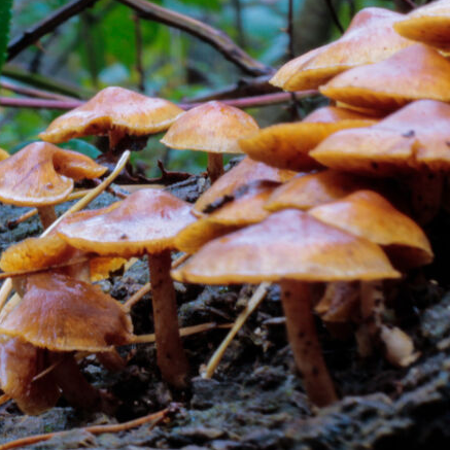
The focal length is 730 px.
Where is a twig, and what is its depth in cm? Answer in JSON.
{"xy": [49, 436], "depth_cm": 12.8}
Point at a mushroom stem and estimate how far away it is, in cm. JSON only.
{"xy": [167, 321], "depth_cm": 13.7}
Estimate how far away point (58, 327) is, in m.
0.13
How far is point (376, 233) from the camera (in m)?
0.10
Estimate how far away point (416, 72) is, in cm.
12.0
